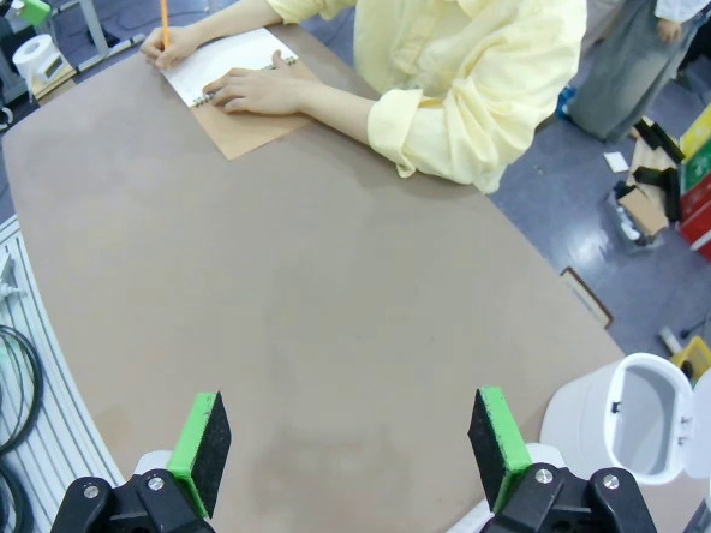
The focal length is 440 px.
Determine whether the white round bin at x=639, y=430 or pixel x=273, y=145 is closer to the camera. Reply in plain English.
The white round bin at x=639, y=430, by the look of it.

Estimate the camera's range to the spiral notebook at x=231, y=64. Reply in plain English.
Looks like 679 millimetres.

Identify the one closer to the camera: pixel x=285, y=256 or pixel x=653, y=259. Reply in plain English.
The nearer one is pixel x=285, y=256.

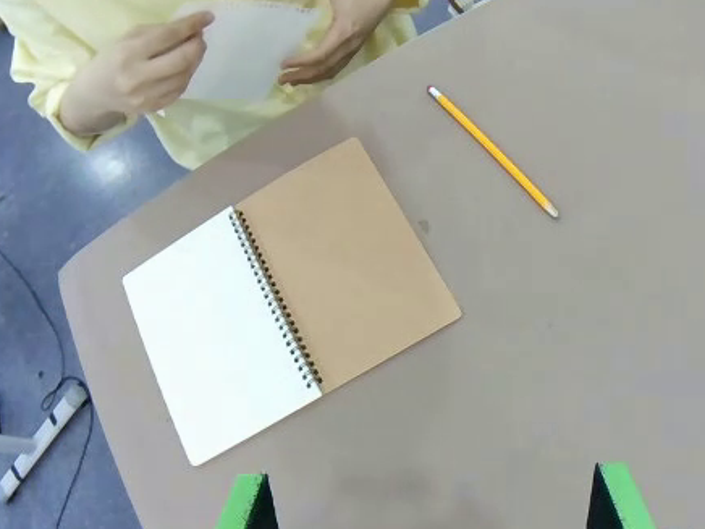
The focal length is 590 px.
Determine whether pixel x=211, y=321 or pixel x=29, y=418 is closer to the camera. Reply in plain English.
Pixel x=211, y=321, by the look of it.

Estimate the camera's range to pixel x=506, y=387. Reply in plain English.
Looks like 459 millimetres.

Identify the one closer to the camera: pixel x=665, y=266 or pixel x=96, y=334. Reply in plain English.
The nearer one is pixel x=665, y=266.

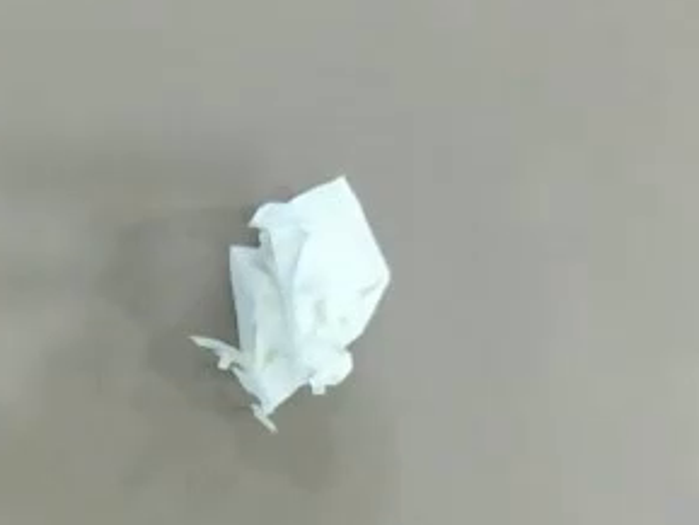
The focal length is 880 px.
Determine whether pixel x=455, y=218 or the single crumpled paper at x=298, y=303 is closer to the camera. Reply in plain English.
The single crumpled paper at x=298, y=303, by the look of it.

Estimate the camera's range to pixel x=533, y=436. Reply in plain English.
Looks like 293 millimetres.

Identify the one closer to the camera: pixel x=56, y=456 or pixel x=605, y=354. Reply in plain English.
The nearer one is pixel x=56, y=456.

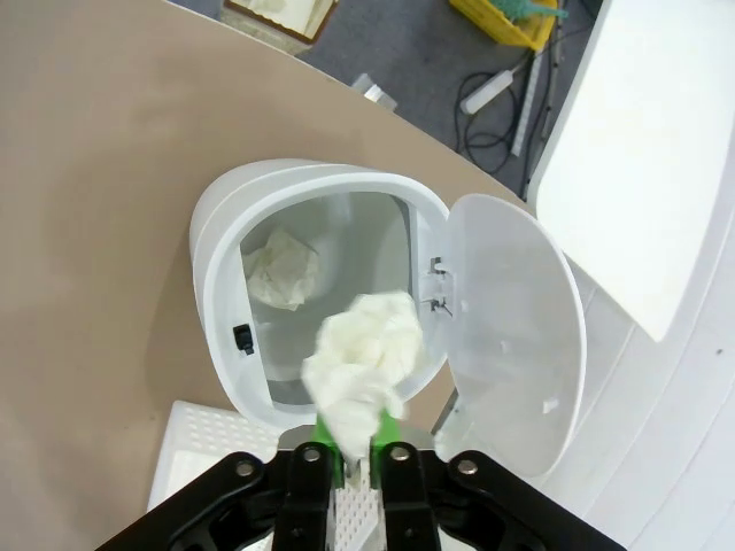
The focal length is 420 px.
Determine whether pixel x=445, y=251 or the crumpled white paper at x=361, y=349 is closer to the camera. Reply in plain English.
The crumpled white paper at x=361, y=349, by the look of it.

Estimate the camera's range to the open white bin at x=217, y=229. Reply in plain English.
Looks like 168 millimetres.

Identify the one closer to the camera: pixel x=631, y=504 or pixel x=461, y=82. Reply in plain English.
The nearer one is pixel x=631, y=504.

